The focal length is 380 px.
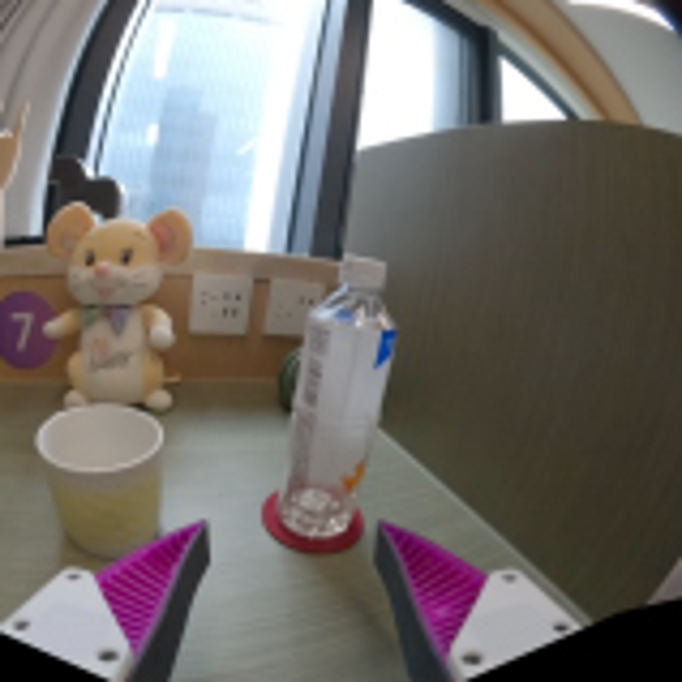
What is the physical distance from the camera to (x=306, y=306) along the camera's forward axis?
1.942 ft

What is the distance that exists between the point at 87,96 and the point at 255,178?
0.620 m

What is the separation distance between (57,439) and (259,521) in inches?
6.96

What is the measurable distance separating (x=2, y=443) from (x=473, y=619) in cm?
44.0

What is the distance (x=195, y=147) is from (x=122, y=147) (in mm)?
231

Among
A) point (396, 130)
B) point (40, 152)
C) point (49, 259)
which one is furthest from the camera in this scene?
point (396, 130)

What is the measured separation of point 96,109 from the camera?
2.276 feet

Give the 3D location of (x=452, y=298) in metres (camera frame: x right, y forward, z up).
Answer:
(0.122, 0.394, 0.048)

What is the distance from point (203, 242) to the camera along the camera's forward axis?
43.57 inches

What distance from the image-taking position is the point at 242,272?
531 millimetres

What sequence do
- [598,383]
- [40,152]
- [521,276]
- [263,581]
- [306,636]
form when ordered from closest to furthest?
1. [306,636]
2. [263,581]
3. [598,383]
4. [521,276]
5. [40,152]

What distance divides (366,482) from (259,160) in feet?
3.601

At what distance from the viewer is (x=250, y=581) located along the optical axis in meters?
0.216

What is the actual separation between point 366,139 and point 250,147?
0.404m

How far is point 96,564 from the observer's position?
184 mm

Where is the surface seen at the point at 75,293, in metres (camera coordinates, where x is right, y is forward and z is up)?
(-0.311, 0.363, 0.065)

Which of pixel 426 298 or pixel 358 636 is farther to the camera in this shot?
pixel 426 298

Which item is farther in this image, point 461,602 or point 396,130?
point 396,130

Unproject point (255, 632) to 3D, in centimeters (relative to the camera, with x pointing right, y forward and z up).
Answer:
(-4.7, 17.4, -17.8)

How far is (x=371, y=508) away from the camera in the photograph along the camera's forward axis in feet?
1.083

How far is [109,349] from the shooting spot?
0.381 metres

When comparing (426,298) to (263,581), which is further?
(426,298)

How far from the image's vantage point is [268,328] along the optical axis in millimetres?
572
